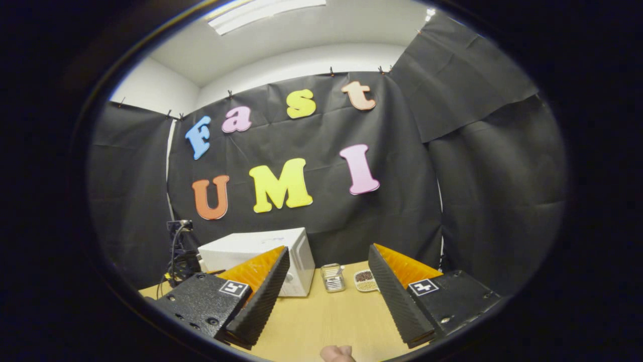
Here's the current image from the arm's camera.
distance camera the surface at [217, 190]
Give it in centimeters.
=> 87.1
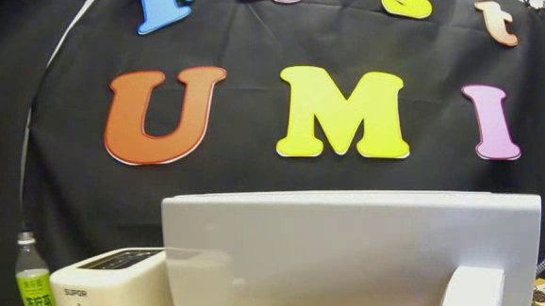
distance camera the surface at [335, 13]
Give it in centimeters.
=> 83.0
